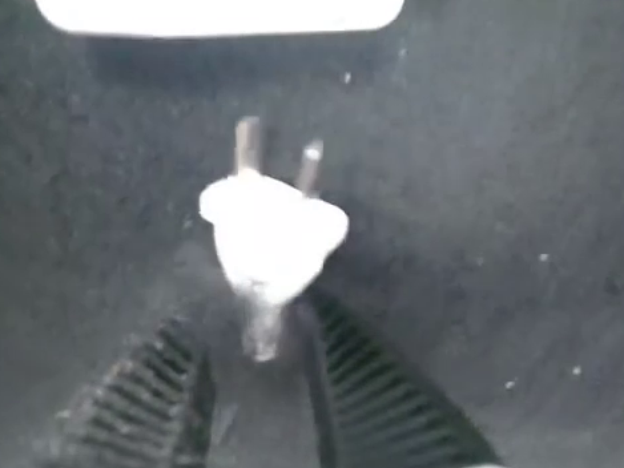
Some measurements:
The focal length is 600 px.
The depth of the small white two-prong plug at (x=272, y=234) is 110 mm.
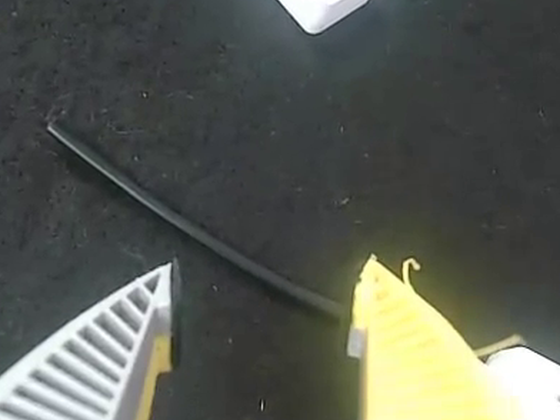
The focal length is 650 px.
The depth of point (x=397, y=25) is 218 mm.
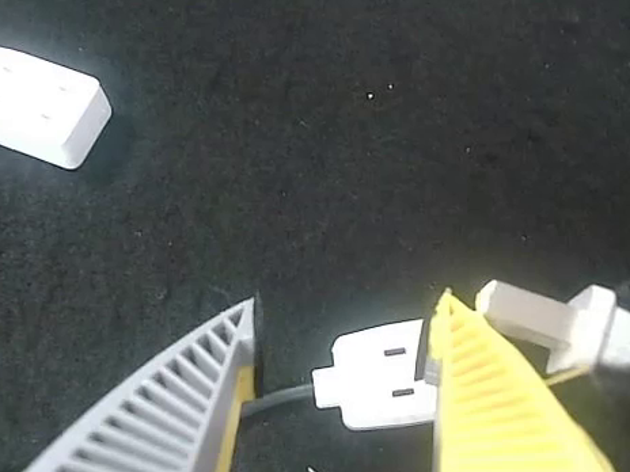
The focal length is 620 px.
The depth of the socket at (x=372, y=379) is 175 mm.
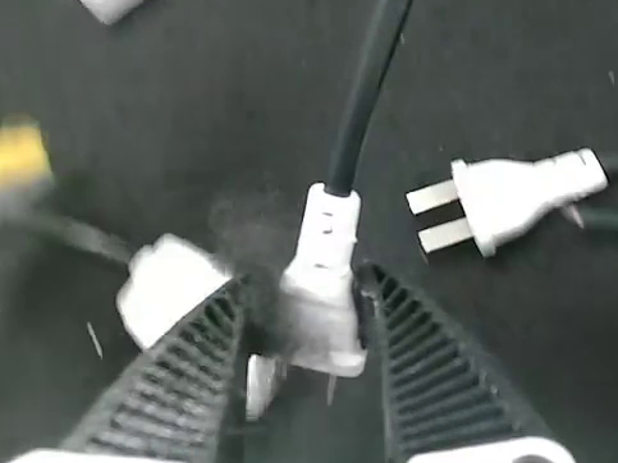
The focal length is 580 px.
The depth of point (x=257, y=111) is 192 mm.
